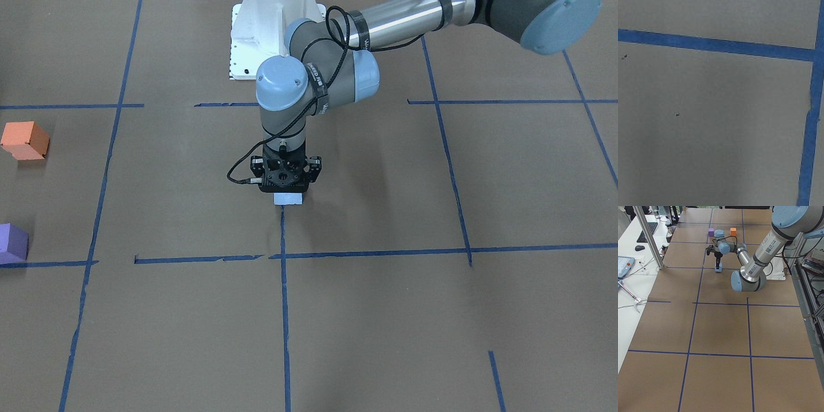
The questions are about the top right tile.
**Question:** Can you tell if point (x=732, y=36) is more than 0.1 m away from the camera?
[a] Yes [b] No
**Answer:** [a] Yes

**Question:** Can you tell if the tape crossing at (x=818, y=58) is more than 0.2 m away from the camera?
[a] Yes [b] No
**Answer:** [a] Yes

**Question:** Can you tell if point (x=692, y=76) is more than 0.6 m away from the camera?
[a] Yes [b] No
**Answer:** [b] No

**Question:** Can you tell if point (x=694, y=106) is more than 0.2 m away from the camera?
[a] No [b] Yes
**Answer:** [b] Yes

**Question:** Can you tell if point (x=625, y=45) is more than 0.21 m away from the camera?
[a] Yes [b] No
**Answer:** [a] Yes

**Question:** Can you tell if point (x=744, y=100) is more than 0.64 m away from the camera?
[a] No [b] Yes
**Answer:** [a] No

